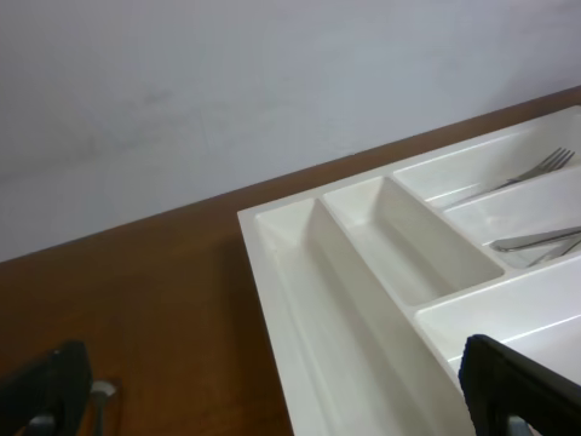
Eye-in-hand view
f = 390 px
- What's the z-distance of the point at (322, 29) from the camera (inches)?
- 22 in
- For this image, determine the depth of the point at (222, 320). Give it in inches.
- 15 in
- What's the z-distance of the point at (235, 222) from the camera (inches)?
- 21 in
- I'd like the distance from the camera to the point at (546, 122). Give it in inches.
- 18 in
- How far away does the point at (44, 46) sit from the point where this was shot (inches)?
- 19 in
